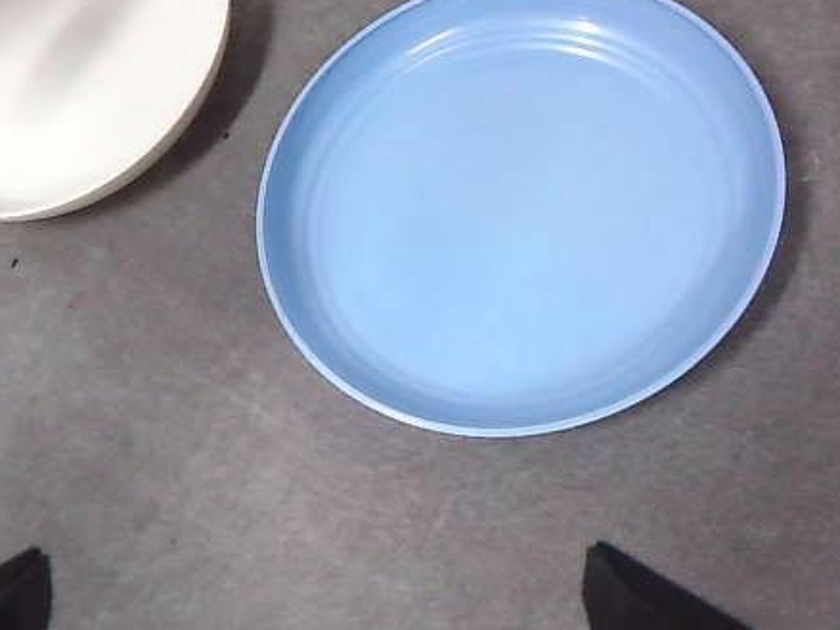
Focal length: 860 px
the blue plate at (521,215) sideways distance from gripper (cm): right 8.3
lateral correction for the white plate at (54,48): left
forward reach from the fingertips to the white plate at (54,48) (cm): 38.0
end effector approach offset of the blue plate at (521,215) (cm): 24.6
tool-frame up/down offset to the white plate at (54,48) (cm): up 6.3
